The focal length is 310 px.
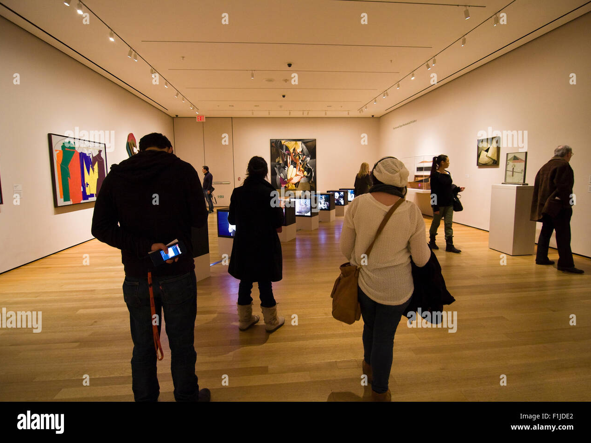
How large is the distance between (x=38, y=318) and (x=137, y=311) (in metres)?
2.73

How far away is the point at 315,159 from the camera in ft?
49.3

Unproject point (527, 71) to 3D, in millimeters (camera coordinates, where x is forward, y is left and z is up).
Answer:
(6550, -4858, 3142)

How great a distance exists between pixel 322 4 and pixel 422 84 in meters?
5.83

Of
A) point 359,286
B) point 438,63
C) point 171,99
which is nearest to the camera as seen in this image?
point 359,286

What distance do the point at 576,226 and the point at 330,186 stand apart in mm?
10475

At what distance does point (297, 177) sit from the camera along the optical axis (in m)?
15.1

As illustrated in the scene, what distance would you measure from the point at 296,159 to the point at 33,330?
12792mm

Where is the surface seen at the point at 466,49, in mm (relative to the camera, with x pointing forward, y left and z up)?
(6885, -3770, 3783)

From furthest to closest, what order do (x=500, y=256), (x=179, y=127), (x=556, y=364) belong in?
(x=179, y=127) > (x=500, y=256) > (x=556, y=364)

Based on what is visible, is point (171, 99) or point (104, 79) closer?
point (104, 79)

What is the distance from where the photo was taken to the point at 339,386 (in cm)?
222

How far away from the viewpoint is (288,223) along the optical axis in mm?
6887

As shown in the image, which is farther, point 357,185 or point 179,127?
point 179,127

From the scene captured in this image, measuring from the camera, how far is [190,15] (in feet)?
17.0

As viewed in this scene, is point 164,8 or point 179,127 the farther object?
point 179,127

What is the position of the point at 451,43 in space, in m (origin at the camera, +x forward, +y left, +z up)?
(6.53, -3.27, 3.72)

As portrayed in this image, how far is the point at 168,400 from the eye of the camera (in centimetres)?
208

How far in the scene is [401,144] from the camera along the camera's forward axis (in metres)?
12.9

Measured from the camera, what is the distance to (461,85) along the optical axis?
881cm

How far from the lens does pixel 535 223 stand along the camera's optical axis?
5577mm

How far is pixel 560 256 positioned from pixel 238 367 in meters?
5.06

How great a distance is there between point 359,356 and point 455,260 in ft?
11.9
